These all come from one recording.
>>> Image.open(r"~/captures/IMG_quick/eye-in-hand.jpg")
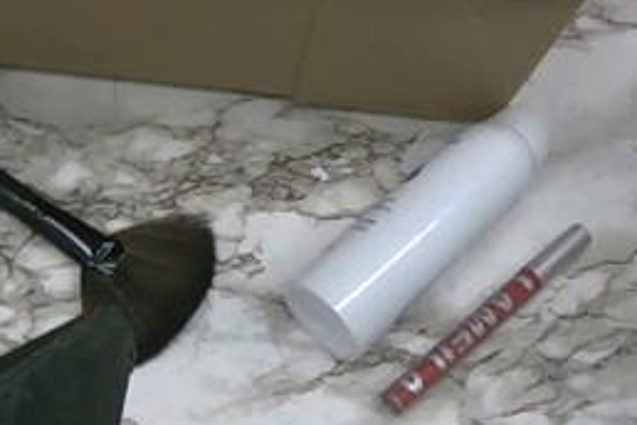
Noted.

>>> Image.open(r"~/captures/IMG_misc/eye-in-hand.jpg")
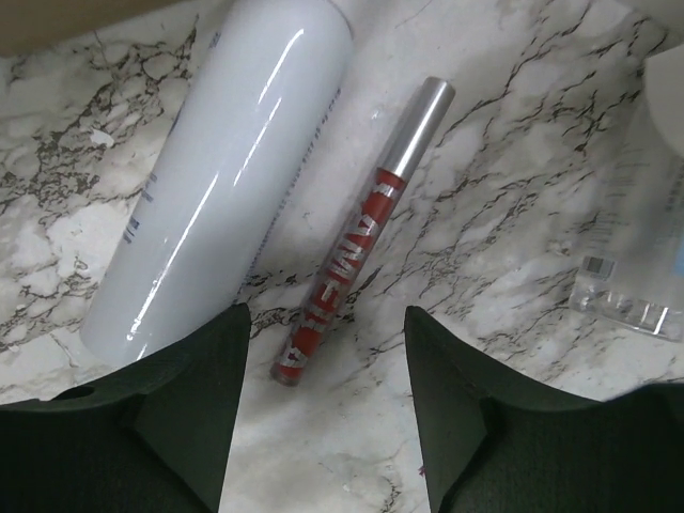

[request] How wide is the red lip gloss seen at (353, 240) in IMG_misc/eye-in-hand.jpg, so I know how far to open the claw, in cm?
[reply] 1.3 centimetres
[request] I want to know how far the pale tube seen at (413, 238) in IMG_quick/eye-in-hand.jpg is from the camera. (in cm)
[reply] 41.7 centimetres
